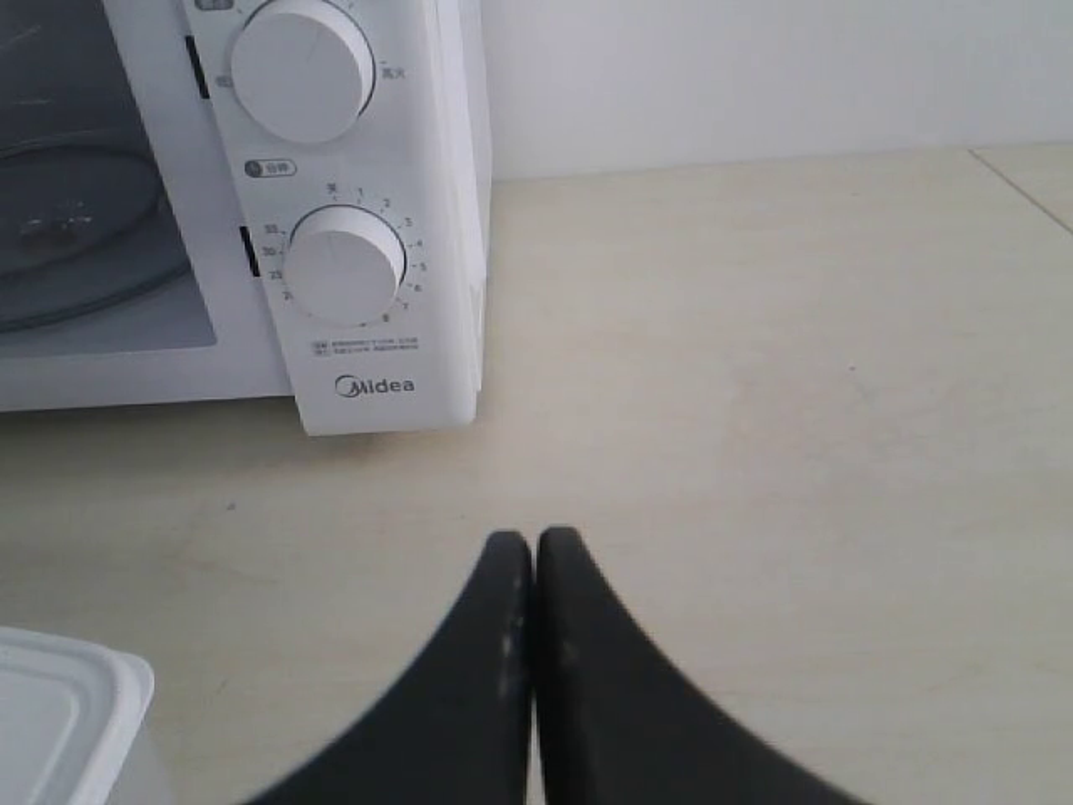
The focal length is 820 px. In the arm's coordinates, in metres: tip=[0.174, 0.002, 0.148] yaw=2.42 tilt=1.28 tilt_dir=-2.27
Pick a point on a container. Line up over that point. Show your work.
Container: pixel (51, 713)
Spot straight below the gripper: below the image
Gap right in the image ≈ -0.126 m
Gap up in the image ≈ 0.040 m
Image right, in the arm's axes = (cos(yaw), sin(yaw)) = (cos(2.42), sin(2.42)) = (-0.751, 0.661)
Image up, in the arm's axes = (-sin(yaw), cos(yaw)) = (-0.661, -0.751)
Move = gap right * image right + gap up * image up = -0.126 * (-0.751, 0.661) + 0.040 * (-0.661, -0.751) = (0.068, -0.113) m
Goal = tip + move = (0.174, 0.002) + (0.068, -0.113) = (0.242, -0.111) m
Length of the move = sqrt(0.068^2 + (-0.113)^2) = 0.132 m
Lined up before moving (within 0.02 m)? 0.132 >= 0.02, so no
